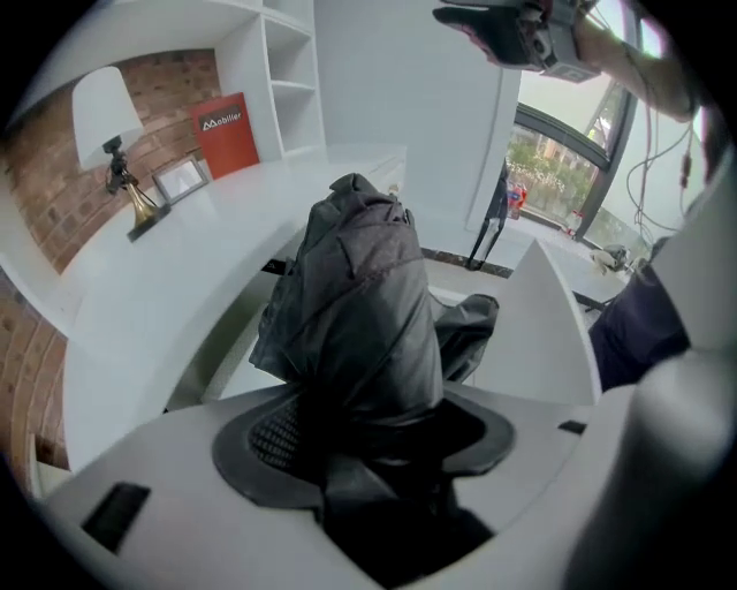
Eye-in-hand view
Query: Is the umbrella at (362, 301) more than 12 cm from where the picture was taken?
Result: no
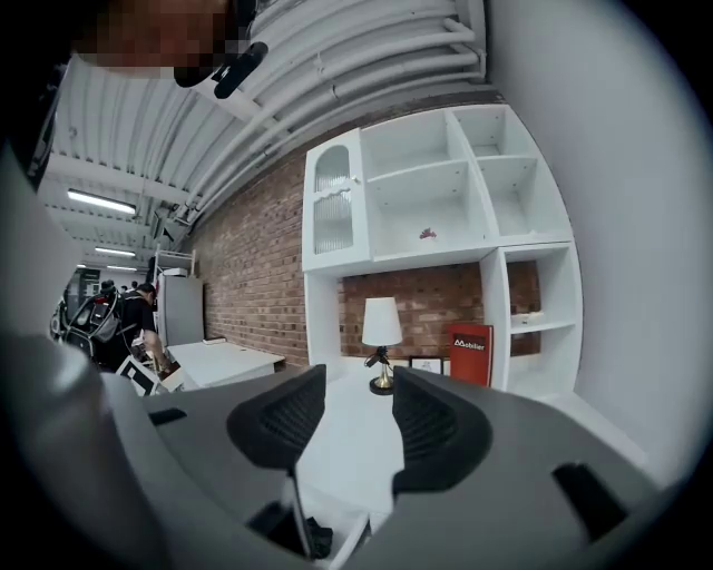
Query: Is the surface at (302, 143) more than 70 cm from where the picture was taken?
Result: yes
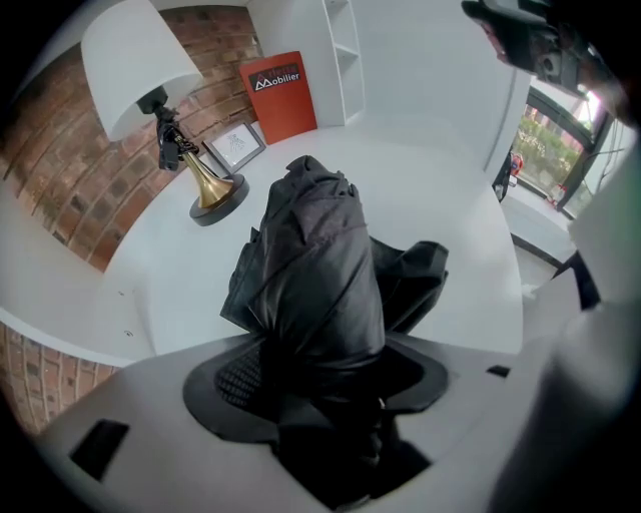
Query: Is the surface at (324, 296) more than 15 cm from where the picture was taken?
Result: no
